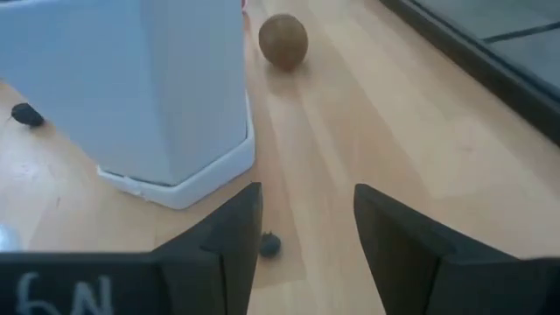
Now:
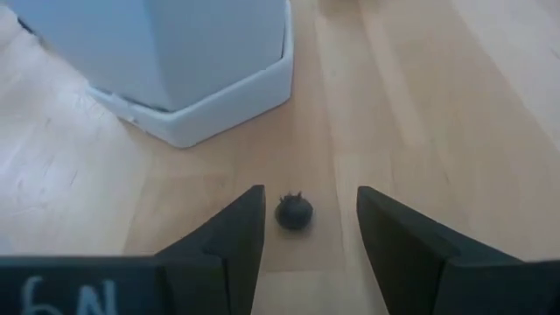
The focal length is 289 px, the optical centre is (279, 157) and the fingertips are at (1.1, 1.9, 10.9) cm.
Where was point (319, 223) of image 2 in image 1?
[286, 251]
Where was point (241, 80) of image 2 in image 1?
[220, 157]
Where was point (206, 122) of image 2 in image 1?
[198, 188]
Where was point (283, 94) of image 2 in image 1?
[250, 162]
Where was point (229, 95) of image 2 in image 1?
[213, 169]
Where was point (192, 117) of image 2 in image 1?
[188, 187]
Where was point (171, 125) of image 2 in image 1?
[172, 195]
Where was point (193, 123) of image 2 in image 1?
[189, 191]
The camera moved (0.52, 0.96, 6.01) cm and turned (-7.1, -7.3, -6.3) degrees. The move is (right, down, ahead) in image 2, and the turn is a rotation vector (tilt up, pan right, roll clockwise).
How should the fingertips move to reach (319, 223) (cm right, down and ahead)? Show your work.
Same point in image 1: (286, 251)
Lens distortion: small
With the camera's turn undone = (286, 251) rotated by (7.1, 7.3, 6.3) degrees = (314, 216)
Disparity in y = 216 - 223 = -7 px, too small to triangulate
Estimated depth ~ 11.7 cm
Right of the camera = (x - centre x) * depth / focal length = (319 - 279) * 11.7 / 289 = 1.6 cm
Down from the camera = (y - centre y) * depth / focal length = (223 - 157) * 11.7 / 289 = 2.7 cm
From the fingertips = (right, down, depth) - fingertips = (1.6, 2.7, 11.7) - (1.1, 1.9, 10.9) = (0.5, 0.8, 0.8) cm
If I closed now, would that point be between the fingertips? maybe
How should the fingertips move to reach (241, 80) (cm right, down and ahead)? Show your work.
Same point in image 1: (220, 157)
Lens distortion: small
With the camera's turn undone = (220, 157) rotated by (7.1, 7.3, 6.3) degrees = (260, 117)
Disparity in y = 117 - 80 = 37 px
Pixels from centre = 117 - 157 = -40 px
Depth = (focal length * move down - pixels from centre * move ahead) / disparity = (289 * 0.96 - (-40) * 6.01) / 37 = (277.44 - (-240.4)) / 37 = 517.84 / 37 = 14.0 cm
Right of the camera = (x - centre x) * depth / focal length = (241 - 279) * 14.0 / 289 = -1.8 cm
Down from the camera = (y - centre y) * depth / focal length = (80 - 157) * 14.0 / 289 = -3.7 cm
From the fingertips = (right, down, depth) - fingertips = (-1.8, -3.7, 14.0) - (1.1, 1.9, 10.9) = (-2.9, -5.6, 3.1) cm
If I closed now, would that point be between the fingertips? no
